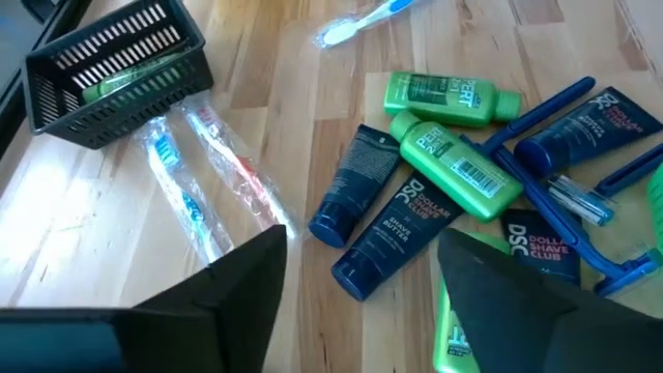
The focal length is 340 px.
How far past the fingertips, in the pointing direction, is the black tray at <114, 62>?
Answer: 27.4 centimetres
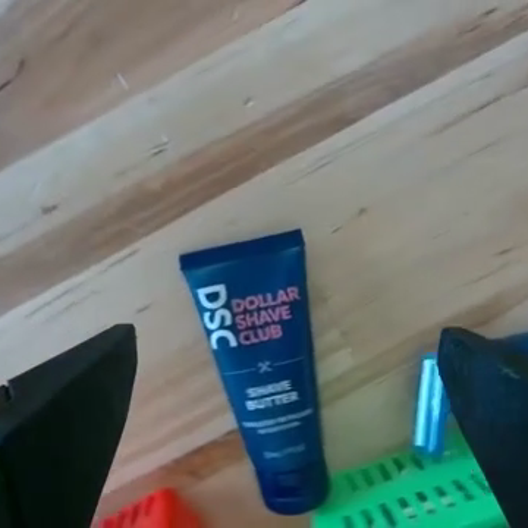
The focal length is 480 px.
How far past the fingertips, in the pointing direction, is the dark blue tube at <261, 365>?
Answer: 5.2 centimetres
